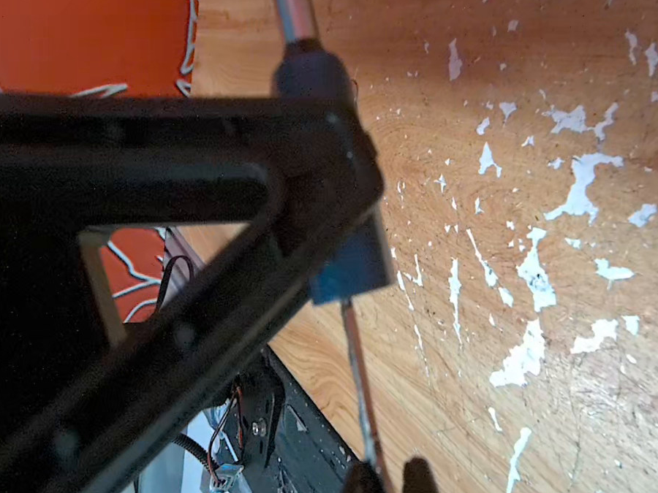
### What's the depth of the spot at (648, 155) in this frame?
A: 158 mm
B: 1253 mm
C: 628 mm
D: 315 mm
A

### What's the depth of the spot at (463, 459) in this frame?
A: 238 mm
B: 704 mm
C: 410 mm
A

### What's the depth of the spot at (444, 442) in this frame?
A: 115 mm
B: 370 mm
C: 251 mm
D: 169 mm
C

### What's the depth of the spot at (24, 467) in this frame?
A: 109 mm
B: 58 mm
B

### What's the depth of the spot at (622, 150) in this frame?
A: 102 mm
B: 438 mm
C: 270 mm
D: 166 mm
D

